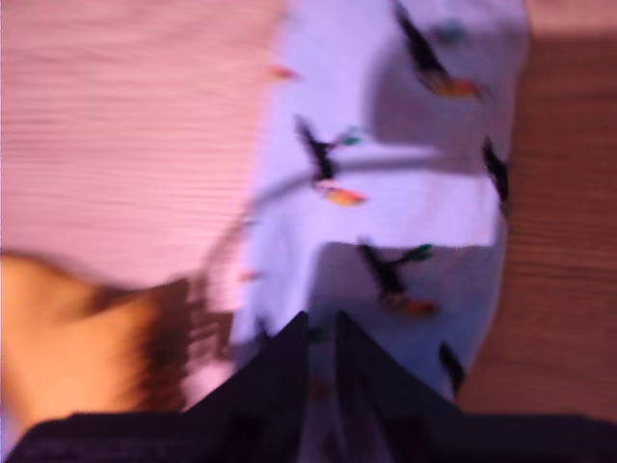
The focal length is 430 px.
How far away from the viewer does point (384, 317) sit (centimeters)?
13.2 centimeters.
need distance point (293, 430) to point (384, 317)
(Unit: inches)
1.8 inches.
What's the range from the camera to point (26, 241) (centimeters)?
16.6 centimeters.
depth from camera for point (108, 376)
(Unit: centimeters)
14.1 centimeters.
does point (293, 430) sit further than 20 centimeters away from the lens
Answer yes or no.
No.
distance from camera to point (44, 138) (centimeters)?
16.3 centimeters.
